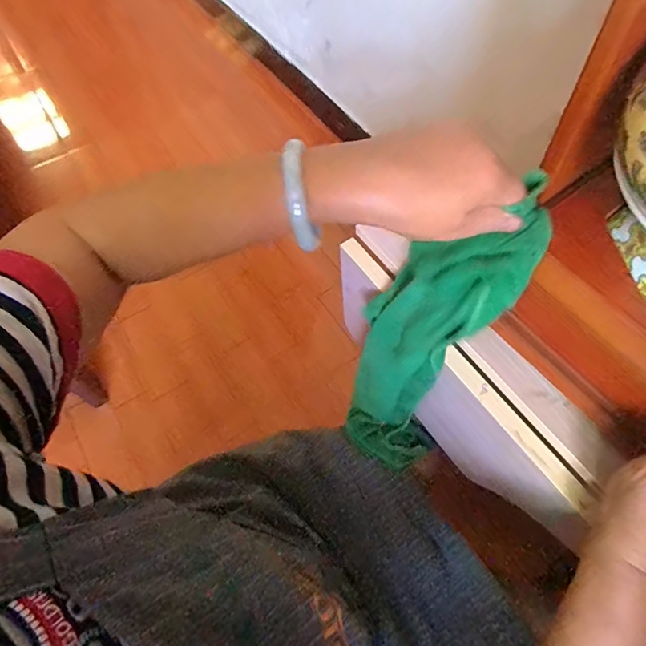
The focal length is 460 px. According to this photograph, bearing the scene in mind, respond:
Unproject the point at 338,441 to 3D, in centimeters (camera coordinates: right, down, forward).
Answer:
(2.2, 16.6, 65.1)

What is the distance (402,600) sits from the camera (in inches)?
22.23

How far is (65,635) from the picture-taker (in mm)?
205

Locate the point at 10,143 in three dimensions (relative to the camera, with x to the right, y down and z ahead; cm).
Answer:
(-92.6, -53.3, 137.6)

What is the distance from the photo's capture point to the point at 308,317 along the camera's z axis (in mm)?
1350

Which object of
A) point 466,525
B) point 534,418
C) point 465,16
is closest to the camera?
point 534,418

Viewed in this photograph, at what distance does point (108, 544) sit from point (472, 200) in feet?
0.979

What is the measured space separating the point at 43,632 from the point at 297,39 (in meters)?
1.794

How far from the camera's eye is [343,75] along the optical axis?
5.041 ft

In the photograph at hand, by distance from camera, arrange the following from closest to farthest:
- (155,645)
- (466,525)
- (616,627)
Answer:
(155,645)
(616,627)
(466,525)

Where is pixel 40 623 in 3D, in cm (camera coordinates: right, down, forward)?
(-12.3, 13.1, 20.2)

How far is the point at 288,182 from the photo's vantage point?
0.294 meters

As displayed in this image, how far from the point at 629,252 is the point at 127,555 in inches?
15.36

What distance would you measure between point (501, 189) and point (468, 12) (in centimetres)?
112.5

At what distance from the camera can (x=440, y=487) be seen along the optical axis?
0.629m

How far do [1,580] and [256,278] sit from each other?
1.192 metres

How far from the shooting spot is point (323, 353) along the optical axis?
51.62 inches

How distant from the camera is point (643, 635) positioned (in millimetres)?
304

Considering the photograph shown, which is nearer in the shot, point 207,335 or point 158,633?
point 158,633

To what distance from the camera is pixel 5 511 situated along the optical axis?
0.217 metres

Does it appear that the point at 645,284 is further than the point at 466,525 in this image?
No

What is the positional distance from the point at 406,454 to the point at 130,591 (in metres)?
0.461

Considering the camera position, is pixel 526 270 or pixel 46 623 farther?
pixel 526 270
